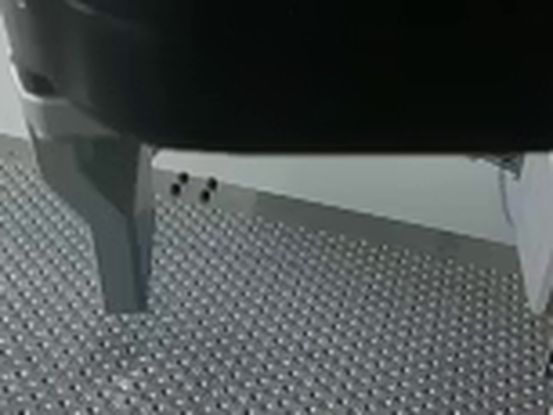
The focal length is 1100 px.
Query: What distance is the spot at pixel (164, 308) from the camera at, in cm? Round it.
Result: 87 centimeters or so.
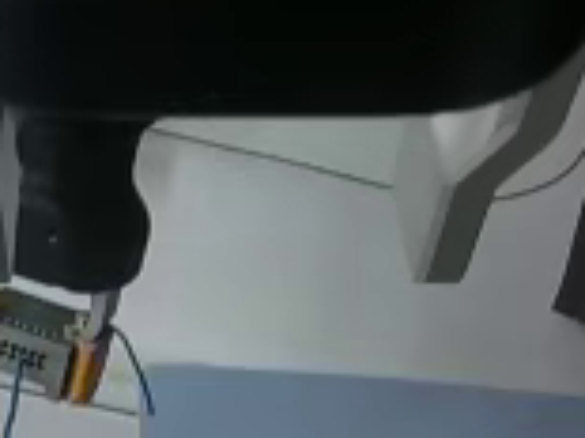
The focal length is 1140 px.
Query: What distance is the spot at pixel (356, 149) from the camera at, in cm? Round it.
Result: 131 centimeters or so.
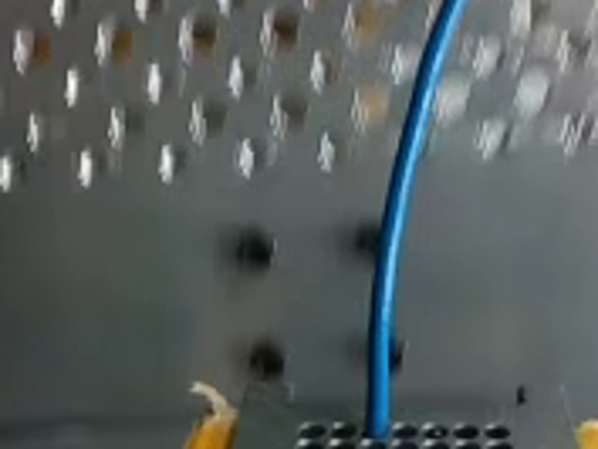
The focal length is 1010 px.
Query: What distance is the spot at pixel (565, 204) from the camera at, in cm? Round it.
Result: 25 centimeters or so.
